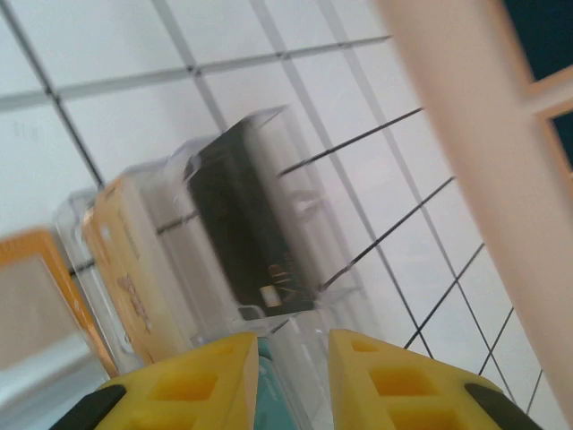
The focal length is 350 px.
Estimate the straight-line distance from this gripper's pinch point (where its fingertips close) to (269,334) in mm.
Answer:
79

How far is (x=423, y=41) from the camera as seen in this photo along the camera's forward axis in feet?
1.480

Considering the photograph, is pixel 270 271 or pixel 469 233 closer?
pixel 270 271

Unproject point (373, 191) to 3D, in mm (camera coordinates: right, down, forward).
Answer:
(89, -28, 360)

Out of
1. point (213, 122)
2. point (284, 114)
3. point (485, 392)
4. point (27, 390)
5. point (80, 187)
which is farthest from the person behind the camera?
point (284, 114)

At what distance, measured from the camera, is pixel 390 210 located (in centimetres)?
37.0

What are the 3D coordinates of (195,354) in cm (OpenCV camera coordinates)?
(-2.0, 2.9, 7.6)

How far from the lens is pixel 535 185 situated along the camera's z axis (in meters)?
0.429

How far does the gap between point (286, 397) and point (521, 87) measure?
42.9 centimetres

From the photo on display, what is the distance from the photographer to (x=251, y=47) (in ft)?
1.009

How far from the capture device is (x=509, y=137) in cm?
42.8

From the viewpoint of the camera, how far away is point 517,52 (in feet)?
1.288

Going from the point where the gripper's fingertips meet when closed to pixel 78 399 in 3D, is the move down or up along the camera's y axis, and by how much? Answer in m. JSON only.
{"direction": "down", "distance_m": 0.053}

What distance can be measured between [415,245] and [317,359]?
241 mm

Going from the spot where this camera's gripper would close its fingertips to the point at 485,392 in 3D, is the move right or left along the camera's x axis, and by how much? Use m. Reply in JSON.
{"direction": "right", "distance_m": 0.032}

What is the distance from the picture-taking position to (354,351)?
0.251 feet

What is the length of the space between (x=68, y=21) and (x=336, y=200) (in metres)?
0.237

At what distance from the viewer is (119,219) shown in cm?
16.9

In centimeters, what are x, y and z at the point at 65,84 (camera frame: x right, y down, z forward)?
(-13.3, -8.1, 21.2)

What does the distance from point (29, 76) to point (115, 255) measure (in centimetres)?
12.0

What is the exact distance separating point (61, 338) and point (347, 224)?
0.234 m

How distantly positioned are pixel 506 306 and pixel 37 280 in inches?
20.42

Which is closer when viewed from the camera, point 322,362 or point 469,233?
point 322,362

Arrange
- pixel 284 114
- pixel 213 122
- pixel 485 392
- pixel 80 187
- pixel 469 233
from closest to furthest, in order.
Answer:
1. pixel 485 392
2. pixel 80 187
3. pixel 213 122
4. pixel 284 114
5. pixel 469 233

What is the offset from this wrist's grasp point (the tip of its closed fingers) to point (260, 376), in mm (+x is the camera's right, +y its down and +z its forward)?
(-14, 41, 76)

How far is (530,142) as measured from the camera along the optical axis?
416mm

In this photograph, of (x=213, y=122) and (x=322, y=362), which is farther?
(x=213, y=122)
